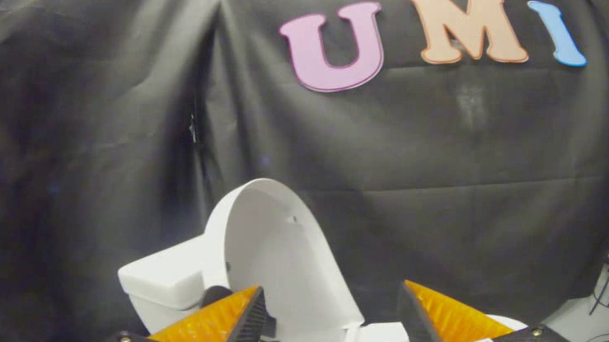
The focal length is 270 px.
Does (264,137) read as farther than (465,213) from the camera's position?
Yes

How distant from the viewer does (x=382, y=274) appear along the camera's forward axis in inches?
28.77

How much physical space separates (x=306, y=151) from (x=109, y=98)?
1.885 feet

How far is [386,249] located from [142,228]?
0.65 m

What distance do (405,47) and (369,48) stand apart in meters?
0.10

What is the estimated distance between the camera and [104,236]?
0.45 meters

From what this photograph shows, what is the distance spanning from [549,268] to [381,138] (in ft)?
2.38

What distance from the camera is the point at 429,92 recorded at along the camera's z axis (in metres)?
0.66

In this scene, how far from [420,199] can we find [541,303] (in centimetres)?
64.2

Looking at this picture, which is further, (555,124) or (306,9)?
(306,9)

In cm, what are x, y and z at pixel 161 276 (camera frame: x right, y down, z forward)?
(-14.7, 11.7, 22.5)

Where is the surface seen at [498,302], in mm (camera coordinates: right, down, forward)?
(600, 468, 588)

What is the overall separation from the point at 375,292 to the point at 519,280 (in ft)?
1.56

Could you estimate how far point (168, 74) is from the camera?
61.7cm

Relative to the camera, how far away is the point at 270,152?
0.81 meters

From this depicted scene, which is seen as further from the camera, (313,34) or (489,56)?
(313,34)

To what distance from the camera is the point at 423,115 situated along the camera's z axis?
26.34 inches

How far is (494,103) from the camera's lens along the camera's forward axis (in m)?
0.59

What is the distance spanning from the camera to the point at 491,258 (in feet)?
1.98

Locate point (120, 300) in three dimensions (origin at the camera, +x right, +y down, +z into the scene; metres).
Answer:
(-0.434, 0.323, 0.441)

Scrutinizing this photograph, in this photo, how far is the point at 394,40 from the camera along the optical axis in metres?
0.66
